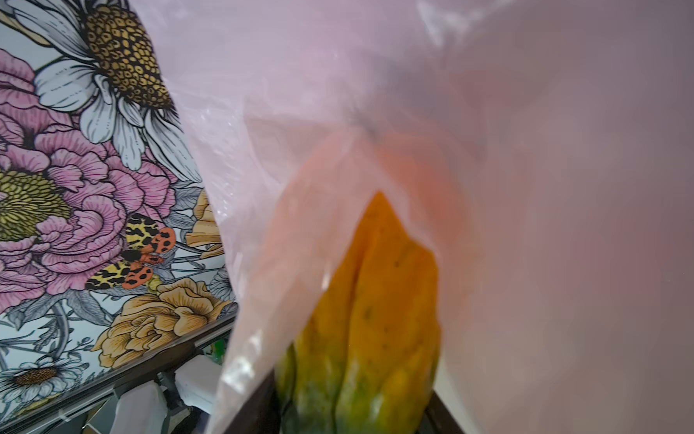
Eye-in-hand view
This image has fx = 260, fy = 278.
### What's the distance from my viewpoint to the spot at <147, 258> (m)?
The depth is 0.461 metres.

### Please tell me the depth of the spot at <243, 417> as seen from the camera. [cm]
Roughly 6.6 centimetres.

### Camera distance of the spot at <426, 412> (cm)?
6.8 centimetres, roughly.

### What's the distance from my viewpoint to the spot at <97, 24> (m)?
About 0.285 metres.

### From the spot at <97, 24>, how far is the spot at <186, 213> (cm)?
26.1 centimetres

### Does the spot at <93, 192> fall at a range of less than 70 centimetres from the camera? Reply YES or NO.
YES

